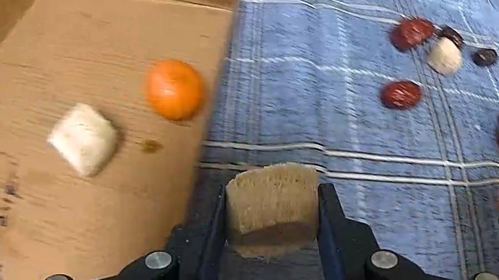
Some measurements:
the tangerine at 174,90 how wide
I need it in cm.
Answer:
About 3.6 centimetres.
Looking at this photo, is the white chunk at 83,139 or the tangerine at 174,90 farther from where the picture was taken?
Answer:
My answer is the tangerine.
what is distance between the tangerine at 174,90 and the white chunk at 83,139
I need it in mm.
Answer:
Estimated: 59 millimetres.
